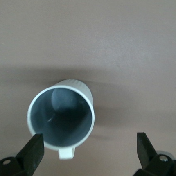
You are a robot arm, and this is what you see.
Quick one: fingertip distance to the cup located at column 61, row 119? Answer in cm. 12.7 centimeters.
